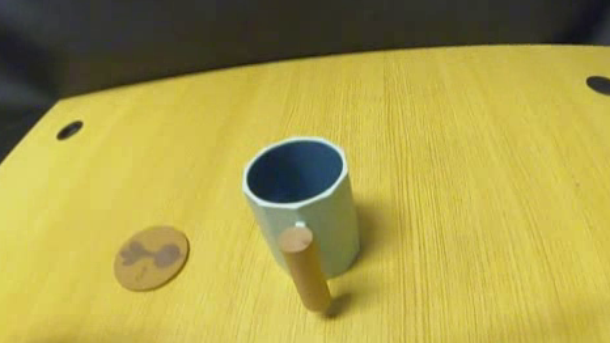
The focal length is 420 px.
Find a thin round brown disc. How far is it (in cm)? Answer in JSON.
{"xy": [148, 261], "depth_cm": 38.5}
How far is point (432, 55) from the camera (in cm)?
61.9
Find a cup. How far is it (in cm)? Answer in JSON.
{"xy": [300, 169], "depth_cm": 34.3}
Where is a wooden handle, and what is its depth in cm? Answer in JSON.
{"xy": [300, 252], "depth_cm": 24.4}
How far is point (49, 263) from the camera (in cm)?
40.8
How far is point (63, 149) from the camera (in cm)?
60.7
